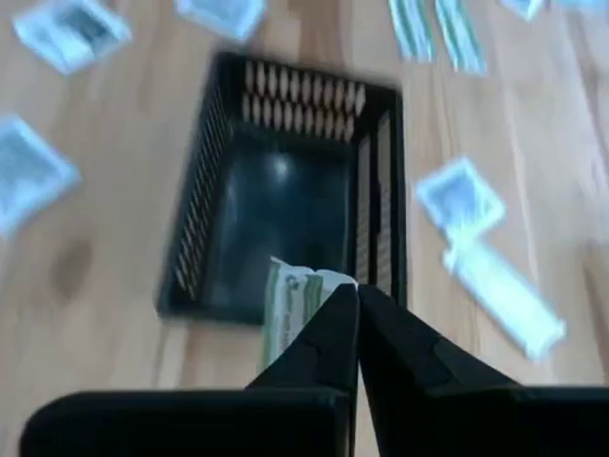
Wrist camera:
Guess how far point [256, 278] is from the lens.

about 9.4 in

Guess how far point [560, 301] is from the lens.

about 10.8 in

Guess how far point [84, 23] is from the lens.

about 11.2 in

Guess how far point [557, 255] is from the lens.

about 11.4 in

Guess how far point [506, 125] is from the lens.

about 12.9 in

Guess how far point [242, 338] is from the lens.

about 9.1 in

